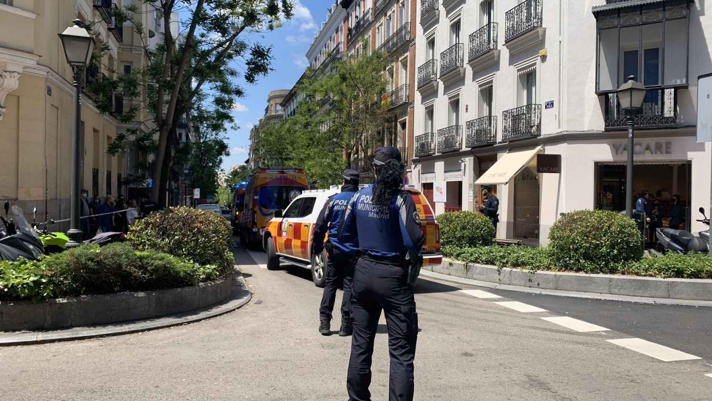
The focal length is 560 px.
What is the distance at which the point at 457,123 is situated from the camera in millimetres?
25422

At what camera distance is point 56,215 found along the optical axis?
15.4m

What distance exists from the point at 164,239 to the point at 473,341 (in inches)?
188

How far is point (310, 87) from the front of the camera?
32.0 meters

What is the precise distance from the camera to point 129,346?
19.3ft

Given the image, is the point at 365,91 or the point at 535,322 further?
the point at 365,91

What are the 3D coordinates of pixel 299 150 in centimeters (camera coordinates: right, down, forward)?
(-359, -317, 3556)

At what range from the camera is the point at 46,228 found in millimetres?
10047

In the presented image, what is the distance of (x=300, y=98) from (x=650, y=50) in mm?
49084

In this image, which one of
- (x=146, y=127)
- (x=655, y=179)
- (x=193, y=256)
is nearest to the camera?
(x=193, y=256)

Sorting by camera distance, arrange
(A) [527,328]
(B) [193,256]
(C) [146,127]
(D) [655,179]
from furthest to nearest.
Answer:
(C) [146,127] > (D) [655,179] > (B) [193,256] > (A) [527,328]

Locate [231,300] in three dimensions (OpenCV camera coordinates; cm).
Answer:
(-189, 151, 846)

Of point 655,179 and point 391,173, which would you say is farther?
point 655,179

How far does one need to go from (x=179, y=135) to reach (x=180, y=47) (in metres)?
53.8

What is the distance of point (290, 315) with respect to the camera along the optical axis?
757 cm

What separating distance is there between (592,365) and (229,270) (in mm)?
5695

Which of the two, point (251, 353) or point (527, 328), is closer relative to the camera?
point (251, 353)

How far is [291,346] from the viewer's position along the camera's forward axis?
5.94m

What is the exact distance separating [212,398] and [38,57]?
12081 millimetres

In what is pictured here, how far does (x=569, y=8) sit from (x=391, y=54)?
1592 cm

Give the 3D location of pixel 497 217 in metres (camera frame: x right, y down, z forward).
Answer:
(4.51, 0.54, 17.84)

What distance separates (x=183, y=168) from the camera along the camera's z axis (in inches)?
2527

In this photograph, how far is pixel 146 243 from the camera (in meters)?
8.25
